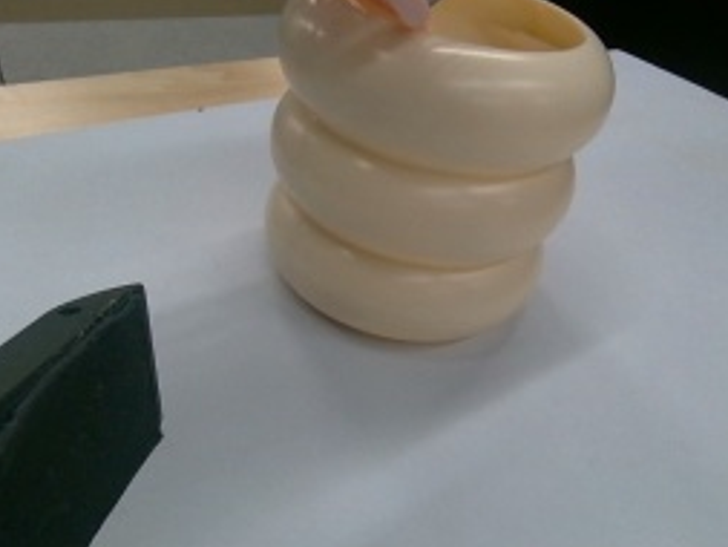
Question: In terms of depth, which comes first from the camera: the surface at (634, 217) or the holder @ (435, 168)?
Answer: The holder @ (435, 168)

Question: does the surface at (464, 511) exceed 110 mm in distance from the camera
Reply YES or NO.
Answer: YES

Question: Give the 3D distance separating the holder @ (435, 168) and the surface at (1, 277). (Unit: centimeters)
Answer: 14.9 cm

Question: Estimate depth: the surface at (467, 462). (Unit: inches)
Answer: 7.1 in

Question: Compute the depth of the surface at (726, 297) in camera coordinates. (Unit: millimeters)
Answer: 267 mm

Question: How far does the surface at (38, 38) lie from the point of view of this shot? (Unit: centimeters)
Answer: 179.7 cm

